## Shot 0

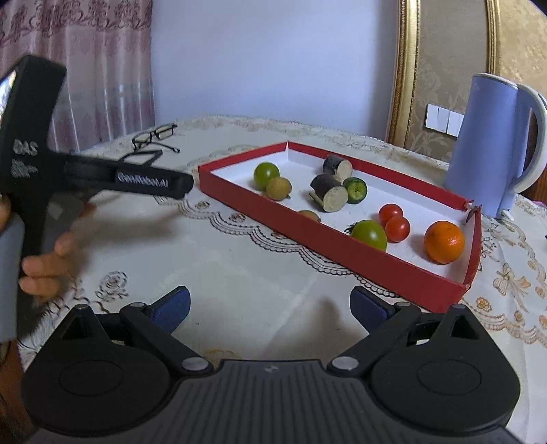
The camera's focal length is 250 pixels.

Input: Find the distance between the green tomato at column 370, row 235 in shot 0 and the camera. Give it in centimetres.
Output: 20 centimetres.
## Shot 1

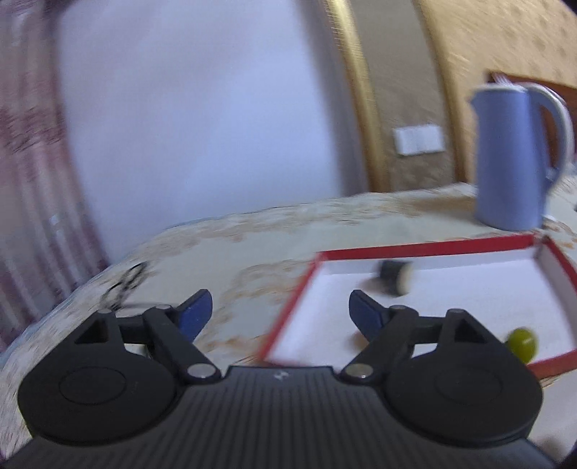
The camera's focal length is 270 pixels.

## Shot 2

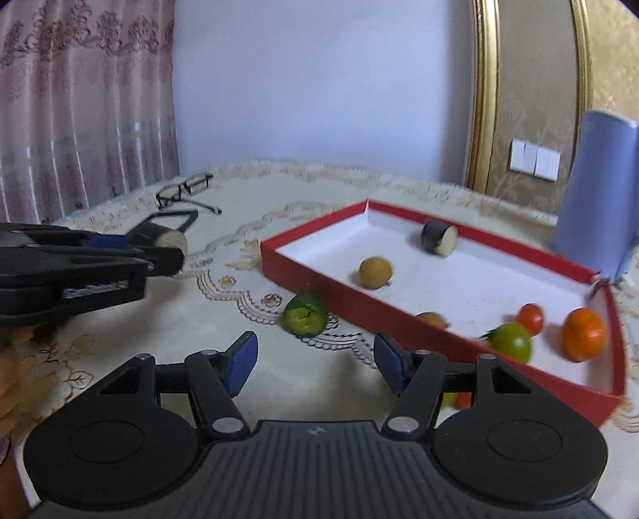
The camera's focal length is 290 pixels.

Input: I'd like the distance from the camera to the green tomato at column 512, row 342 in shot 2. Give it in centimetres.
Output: 16 centimetres.
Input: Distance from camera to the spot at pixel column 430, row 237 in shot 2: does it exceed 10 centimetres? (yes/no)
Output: Yes.
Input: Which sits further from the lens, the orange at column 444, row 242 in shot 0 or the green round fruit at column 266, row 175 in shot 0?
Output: The green round fruit.
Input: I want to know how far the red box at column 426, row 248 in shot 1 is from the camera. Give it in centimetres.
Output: 30 centimetres.
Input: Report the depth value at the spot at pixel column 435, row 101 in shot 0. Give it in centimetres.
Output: 69 centimetres.
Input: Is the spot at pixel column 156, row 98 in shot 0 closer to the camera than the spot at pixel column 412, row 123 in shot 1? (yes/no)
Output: No.
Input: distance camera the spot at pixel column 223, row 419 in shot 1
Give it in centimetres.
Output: 4 centimetres.
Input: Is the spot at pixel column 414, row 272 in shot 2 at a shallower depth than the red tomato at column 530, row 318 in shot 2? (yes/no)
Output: No.
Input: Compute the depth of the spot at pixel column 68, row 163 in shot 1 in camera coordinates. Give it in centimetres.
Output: 96 centimetres.
